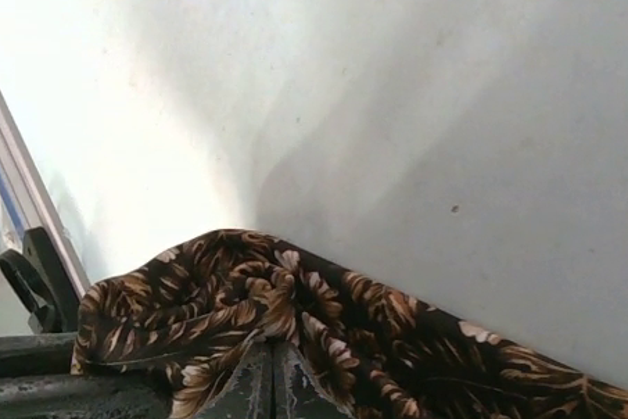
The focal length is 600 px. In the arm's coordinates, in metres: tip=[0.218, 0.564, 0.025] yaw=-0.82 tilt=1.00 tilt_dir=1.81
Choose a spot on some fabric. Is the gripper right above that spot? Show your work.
Fabric: pixel (452, 390)
Where the gripper would land: (272, 351)
Error right in the picture ≈ 0.047 m
Error up in the picture ≈ 0.012 m (as if seen from straight overhead; perspective puts the point's pixel below the landing spot)
Picture right, in the arm's axes = (cos(yaw), sin(yaw)) = (cos(-0.82), sin(-0.82)) = (0.682, -0.731)
Picture up, in the arm's axes = (-sin(yaw), cos(yaw)) = (0.731, 0.682)
Move = error right * picture right + error up * picture up = 0.047 * (0.682, -0.731) + 0.012 * (0.731, 0.682) = (0.041, -0.026) m
New position = tip + move = (0.218, 0.564) + (0.041, -0.026) = (0.259, 0.538) m
Distance to move = sqrt(0.041^2 + (-0.026)^2) = 0.049 m
Lined up (within 0.02 m)? 0.049 >= 0.02, so no
